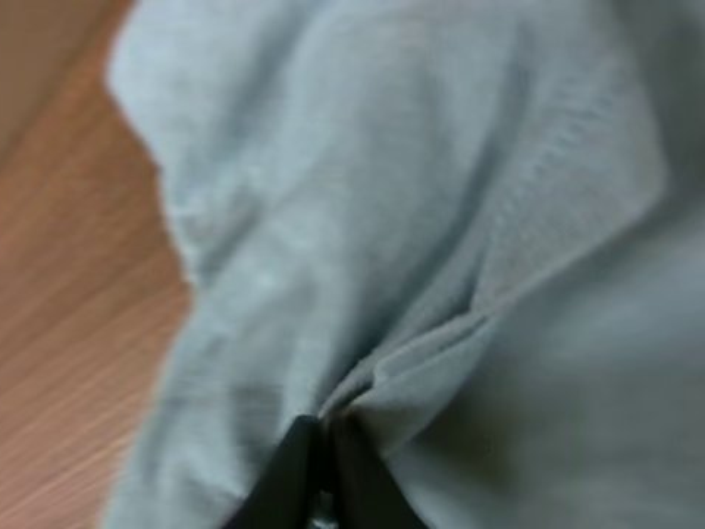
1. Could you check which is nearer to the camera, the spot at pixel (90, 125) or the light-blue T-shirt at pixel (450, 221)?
the light-blue T-shirt at pixel (450, 221)
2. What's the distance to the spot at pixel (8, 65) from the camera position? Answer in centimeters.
approximately 20.2 centimetres
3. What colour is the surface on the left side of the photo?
Reddish brown
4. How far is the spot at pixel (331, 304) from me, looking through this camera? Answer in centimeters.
approximately 12.4 centimetres
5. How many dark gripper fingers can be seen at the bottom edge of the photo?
There are two dark gripper fingers.
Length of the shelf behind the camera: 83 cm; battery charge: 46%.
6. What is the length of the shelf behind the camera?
The shelf behind the camera is 83 cm long.
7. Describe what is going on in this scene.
A gripper with dark tips is up close to a piece of crumpled, pale grey-blue fabric, with its tips at a fold. The fabric lies on a brown surface with a wood grain, and the picture is rather blurry.
